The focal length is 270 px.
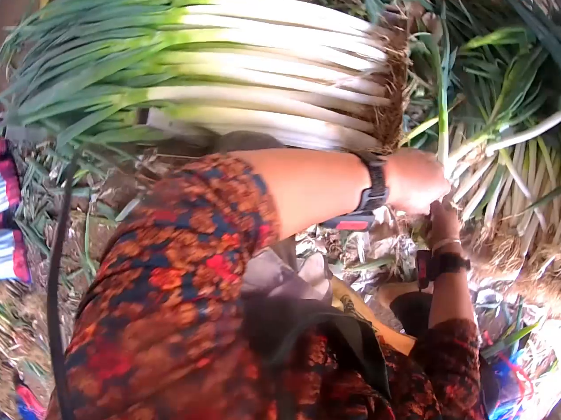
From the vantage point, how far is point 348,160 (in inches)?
10.22

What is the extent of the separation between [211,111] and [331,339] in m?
0.361

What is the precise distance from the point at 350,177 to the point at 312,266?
195 mm

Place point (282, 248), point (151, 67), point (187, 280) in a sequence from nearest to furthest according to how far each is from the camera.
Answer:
point (187, 280) → point (282, 248) → point (151, 67)

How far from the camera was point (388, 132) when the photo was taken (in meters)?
0.387

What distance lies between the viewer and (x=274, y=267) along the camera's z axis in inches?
12.97

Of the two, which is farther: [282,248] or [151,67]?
[151,67]

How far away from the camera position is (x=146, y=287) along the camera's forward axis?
132 millimetres

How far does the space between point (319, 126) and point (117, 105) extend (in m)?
0.340

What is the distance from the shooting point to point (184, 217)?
0.583 feet

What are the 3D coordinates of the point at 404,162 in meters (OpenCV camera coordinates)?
(0.145, -0.058, 0.292)

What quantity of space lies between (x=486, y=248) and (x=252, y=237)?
0.717m

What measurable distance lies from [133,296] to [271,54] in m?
0.393

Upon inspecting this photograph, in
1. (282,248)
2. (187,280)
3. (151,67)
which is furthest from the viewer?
(151,67)

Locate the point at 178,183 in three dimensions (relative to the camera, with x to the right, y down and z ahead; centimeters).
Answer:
(-7.8, -2.1, 19.7)

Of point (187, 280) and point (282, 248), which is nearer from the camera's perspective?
point (187, 280)

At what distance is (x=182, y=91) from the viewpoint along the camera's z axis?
38.3 cm

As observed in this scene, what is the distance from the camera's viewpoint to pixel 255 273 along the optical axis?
0.325 metres

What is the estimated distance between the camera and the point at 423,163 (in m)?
0.300

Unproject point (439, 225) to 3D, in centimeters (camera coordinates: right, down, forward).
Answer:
(30.3, 2.6, 45.2)

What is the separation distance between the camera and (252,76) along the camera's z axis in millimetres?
390

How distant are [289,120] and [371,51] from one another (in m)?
0.178
